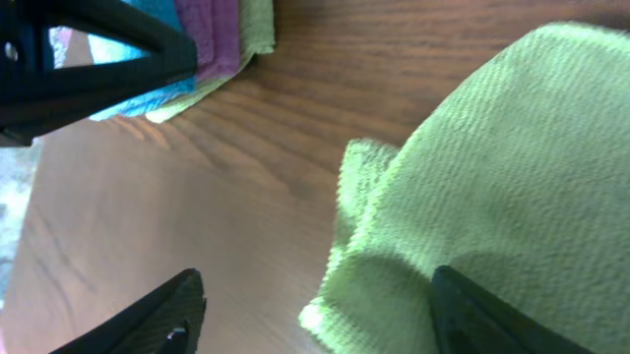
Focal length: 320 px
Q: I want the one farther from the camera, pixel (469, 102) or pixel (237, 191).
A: Pixel (237, 191).
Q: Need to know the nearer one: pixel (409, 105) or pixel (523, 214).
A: Pixel (523, 214).
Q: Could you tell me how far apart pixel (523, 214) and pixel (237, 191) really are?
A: 17.9 cm.
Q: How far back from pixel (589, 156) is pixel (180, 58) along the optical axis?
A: 5.8 cm.
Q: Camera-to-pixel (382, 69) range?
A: 16.7 cm.
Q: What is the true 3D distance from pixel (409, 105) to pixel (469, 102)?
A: 5.9 cm.
